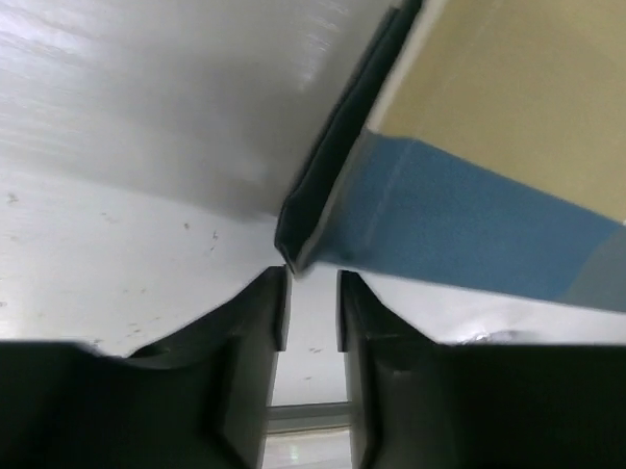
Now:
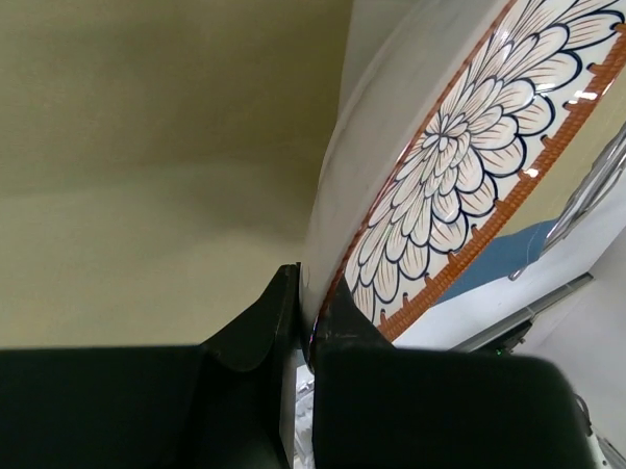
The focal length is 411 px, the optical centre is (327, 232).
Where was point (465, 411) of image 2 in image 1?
on the gripper
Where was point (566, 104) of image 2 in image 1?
out of view
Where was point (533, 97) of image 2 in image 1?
out of view
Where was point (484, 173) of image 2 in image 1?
out of view
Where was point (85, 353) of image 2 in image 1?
on the gripper
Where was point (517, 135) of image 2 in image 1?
out of view
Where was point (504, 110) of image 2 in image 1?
out of view
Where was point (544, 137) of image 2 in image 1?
out of view
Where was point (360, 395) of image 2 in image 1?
on the gripper
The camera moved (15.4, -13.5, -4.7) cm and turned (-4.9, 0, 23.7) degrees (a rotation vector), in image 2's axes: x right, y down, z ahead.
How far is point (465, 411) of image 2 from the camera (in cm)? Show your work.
In image 1: it moves with the camera, so can't triangulate
Depth by eye ~ 3.1 cm
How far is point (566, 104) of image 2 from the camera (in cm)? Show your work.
In image 1: out of view, so can't triangulate
Depth by eye ~ 17.6 cm
